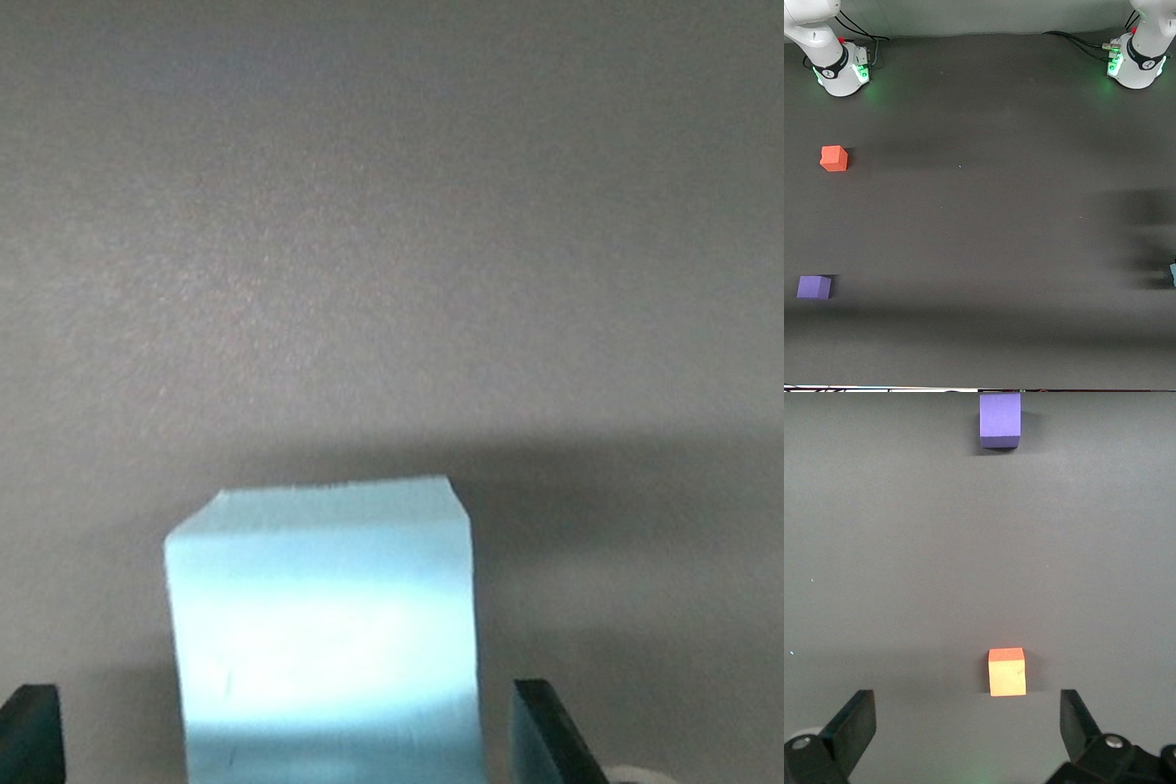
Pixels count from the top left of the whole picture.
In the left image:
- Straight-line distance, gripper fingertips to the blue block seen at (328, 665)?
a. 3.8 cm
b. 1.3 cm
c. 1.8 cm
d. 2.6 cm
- a
